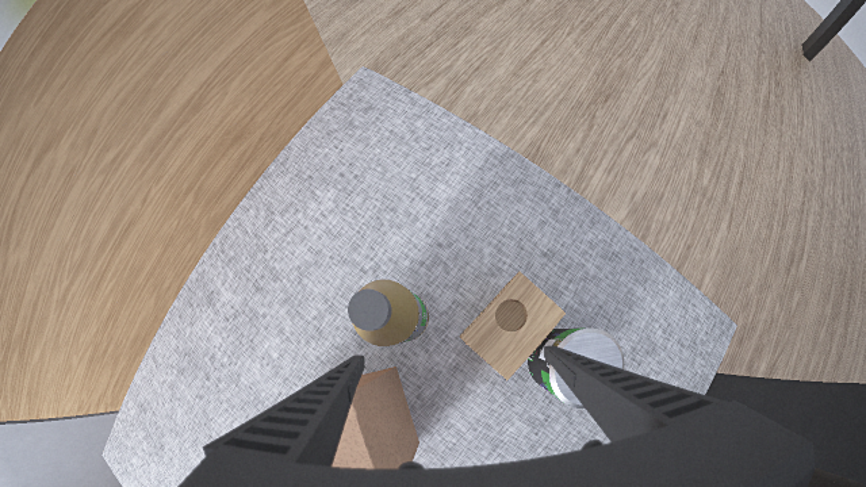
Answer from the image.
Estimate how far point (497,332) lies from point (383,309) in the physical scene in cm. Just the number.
13.0
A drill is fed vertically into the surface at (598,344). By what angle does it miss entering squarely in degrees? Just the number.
0
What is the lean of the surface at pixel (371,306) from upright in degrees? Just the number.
90
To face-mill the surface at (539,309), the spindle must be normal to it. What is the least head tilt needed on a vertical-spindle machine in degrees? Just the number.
0
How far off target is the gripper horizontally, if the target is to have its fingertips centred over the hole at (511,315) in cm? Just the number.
5.6
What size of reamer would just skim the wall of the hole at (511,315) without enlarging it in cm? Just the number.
3.2
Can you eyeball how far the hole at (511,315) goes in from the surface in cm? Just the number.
1.7
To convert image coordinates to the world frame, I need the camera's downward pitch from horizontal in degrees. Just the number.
76
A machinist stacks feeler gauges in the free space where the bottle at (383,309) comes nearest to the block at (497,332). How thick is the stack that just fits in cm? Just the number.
3.9
